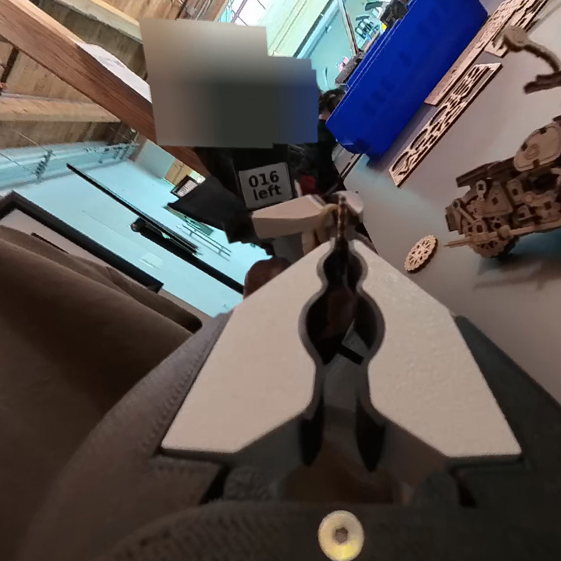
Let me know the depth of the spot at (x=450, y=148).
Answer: Along the camera's viewing axis, the spot at (x=450, y=148) is 35.8 cm out.
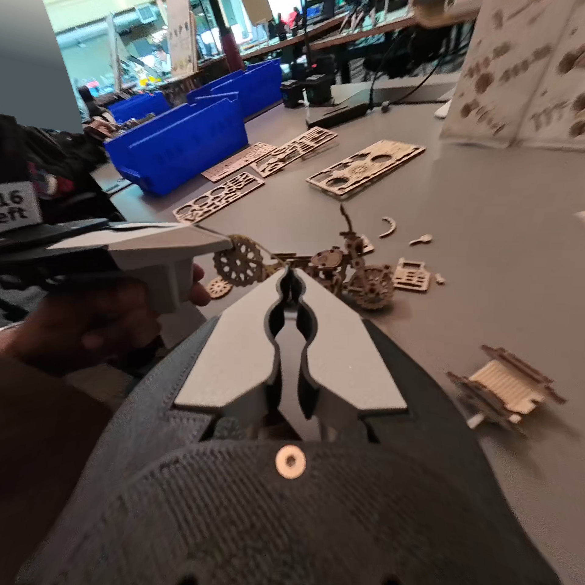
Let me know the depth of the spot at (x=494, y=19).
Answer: Along the camera's viewing axis, the spot at (x=494, y=19) is 28.7 cm out.
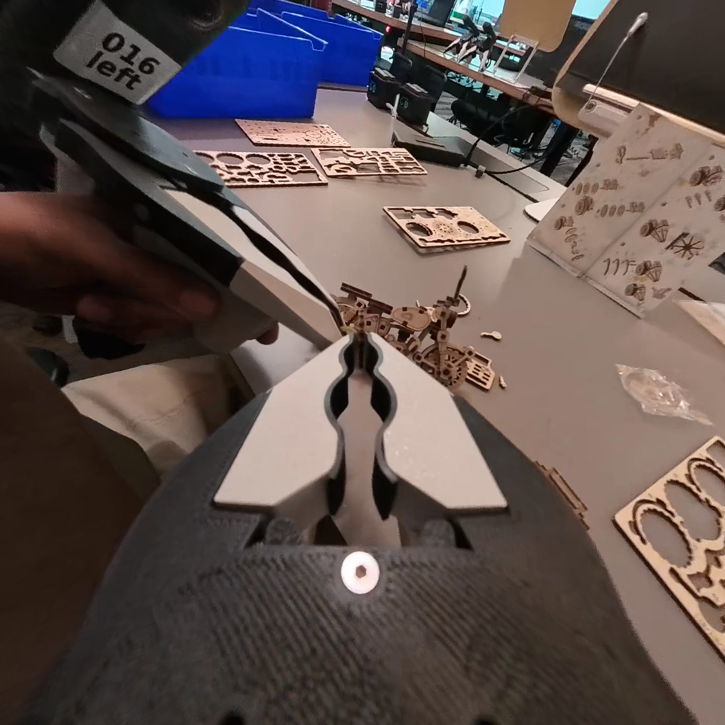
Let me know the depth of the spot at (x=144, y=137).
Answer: Along the camera's viewing axis, the spot at (x=144, y=137) is 13.4 cm out.
